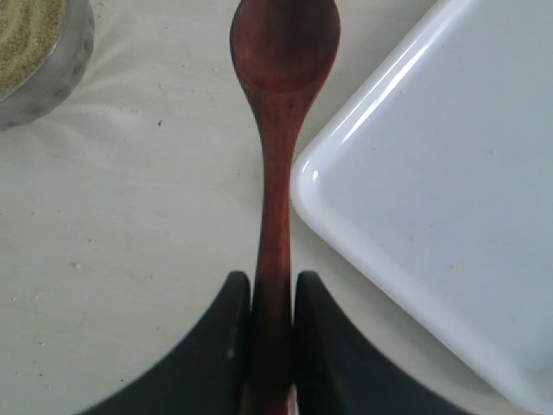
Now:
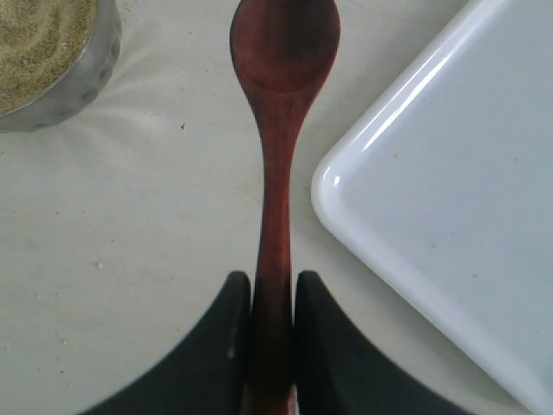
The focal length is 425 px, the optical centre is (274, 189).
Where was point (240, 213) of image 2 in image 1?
[220, 209]
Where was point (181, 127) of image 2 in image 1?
[159, 124]
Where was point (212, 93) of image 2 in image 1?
[189, 89]
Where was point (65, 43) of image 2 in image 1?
[36, 39]
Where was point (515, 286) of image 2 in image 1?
[492, 275]
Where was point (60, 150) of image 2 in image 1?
[34, 148]
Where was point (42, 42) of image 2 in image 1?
[13, 38]
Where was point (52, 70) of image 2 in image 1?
[23, 67]
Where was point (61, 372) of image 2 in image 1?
[40, 375]
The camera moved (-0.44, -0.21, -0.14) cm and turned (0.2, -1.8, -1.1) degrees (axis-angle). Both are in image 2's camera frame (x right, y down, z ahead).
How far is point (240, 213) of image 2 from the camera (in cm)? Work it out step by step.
Match in image 1: (220, 209)
Lens distortion: small
Without the rotation = (220, 209) rotated by (-0.2, 1.8, 1.1) degrees = (233, 210)
Disparity in x = 233 - 240 = -7 px, too small to triangulate
Depth ≈ 27.5 cm
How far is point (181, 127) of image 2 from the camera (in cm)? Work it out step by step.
Match in image 1: (159, 124)
Lens distortion: small
Without the rotation = (159, 124) rotated by (-0.2, 1.8, 1.1) degrees = (175, 124)
Disparity in x = 175 - 181 = -6 px, too small to triangulate
Depth ≈ 29.6 cm
